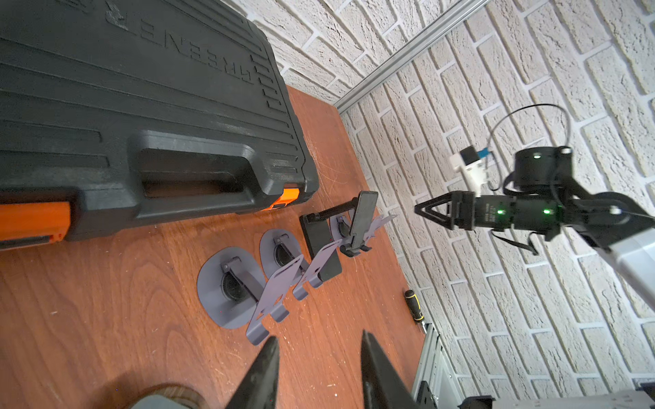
depth at the black stand near 315,225 ... 426 mm
finger alignment to the black tool case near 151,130 ... left by 137 mm, up by 59 mm
the orange latch near 290,195 left/right of gripper ... left
the disc near 228,303 offset from fingertips along pointing direction ... 126 mm
